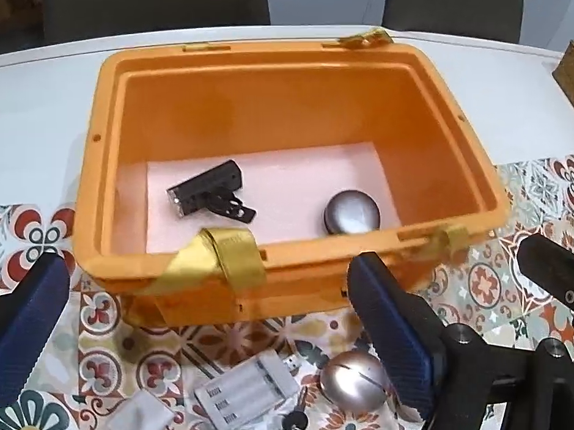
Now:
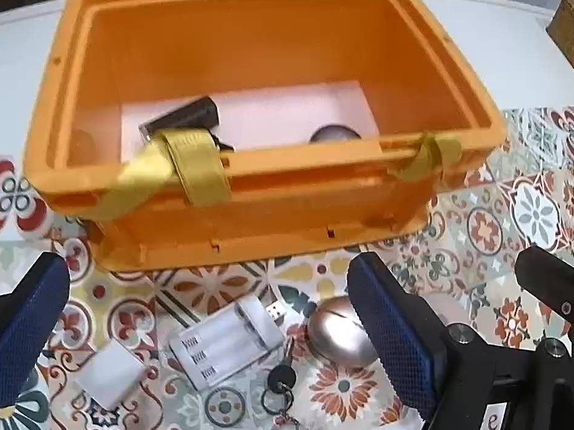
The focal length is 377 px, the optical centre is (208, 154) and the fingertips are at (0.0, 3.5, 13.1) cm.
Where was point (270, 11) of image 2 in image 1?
[296, 83]
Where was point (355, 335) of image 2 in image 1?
[361, 384]
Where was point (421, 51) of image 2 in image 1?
[435, 124]
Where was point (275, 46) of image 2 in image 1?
[298, 113]
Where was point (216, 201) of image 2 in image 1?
[253, 287]
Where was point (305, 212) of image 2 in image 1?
[323, 279]
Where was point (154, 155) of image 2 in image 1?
[199, 248]
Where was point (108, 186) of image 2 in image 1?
[156, 275]
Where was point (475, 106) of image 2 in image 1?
[483, 186]
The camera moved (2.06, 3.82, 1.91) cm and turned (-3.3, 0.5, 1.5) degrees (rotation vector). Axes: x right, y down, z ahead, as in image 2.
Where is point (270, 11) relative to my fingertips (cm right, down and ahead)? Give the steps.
Same point in image 1: (296, 83)
Lens distortion: too large to triangulate
Depth by eye ≈ 30.4 cm
Right of the camera ≈ 5.3 cm
Down from the camera ≈ -12.3 cm
Offset = (right, down, depth) - fingertips = (5.3, -12.3, 30.4) - (0.0, 3.5, 13.1) = (5.3, -15.8, 17.3) cm
Is that point where the fingertips would close? no
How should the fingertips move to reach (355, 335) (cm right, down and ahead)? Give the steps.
Same point in image 1: (361, 384)
Lens distortion: too large to triangulate
Depth by eye ≈ 23.4 cm
Right of the camera ≈ 10.6 cm
Down from the camera ≈ 13.0 cm
Offset = (right, down, depth) - fingertips = (10.6, 13.0, 23.4) - (0.0, 3.5, 13.1) = (10.6, 9.5, 10.3) cm
Is that point where the fingertips would close? no
